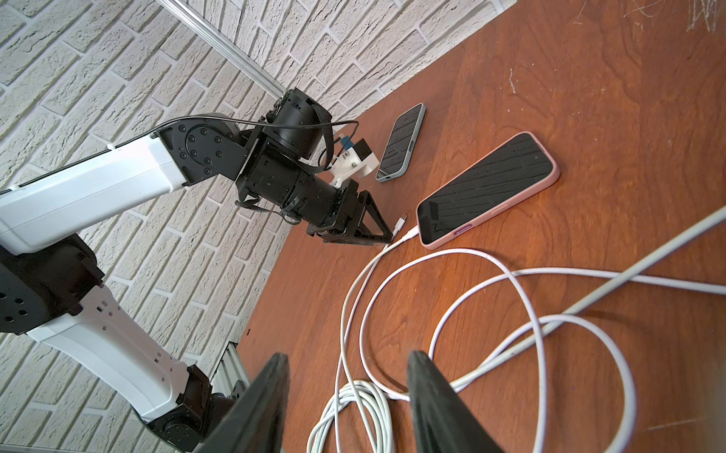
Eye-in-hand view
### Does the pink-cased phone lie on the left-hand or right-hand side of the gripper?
Right

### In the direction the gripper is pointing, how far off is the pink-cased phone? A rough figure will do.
17cm

